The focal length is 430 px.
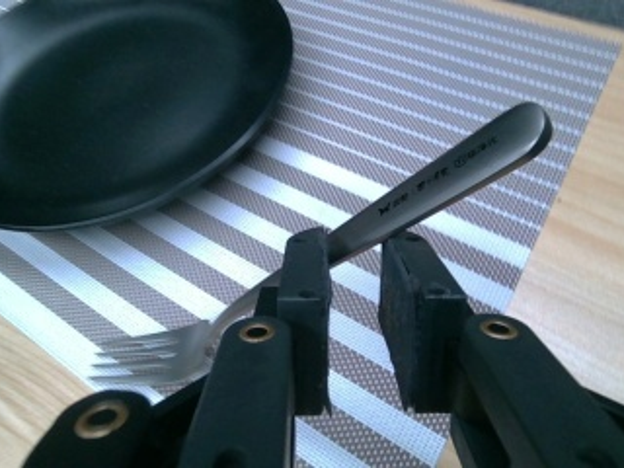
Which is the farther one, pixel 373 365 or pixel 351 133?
pixel 351 133

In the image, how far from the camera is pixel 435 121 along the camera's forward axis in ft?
0.750

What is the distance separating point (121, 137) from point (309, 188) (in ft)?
0.367

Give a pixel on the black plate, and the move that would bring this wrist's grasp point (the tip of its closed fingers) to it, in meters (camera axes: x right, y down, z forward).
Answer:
(102, 108), offset (-0.135, -0.081, 0.141)

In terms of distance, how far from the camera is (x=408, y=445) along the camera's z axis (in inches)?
6.18

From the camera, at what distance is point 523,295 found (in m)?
0.179

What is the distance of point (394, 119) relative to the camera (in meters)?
0.232

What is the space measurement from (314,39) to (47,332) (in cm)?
22.3

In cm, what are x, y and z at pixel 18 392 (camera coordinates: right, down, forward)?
(-12.7, 6.9, 18.4)

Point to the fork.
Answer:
(451, 176)

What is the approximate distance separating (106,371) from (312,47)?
0.216 metres

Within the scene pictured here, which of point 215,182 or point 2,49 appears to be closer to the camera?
point 215,182

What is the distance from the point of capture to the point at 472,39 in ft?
0.840

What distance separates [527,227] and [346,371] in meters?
0.106

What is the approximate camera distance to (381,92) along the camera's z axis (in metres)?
0.244

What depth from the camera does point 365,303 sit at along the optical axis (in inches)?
7.28

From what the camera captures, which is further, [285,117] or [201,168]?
[285,117]

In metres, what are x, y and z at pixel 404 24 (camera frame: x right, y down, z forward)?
(0.060, -0.134, 0.270)

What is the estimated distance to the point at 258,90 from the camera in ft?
0.757
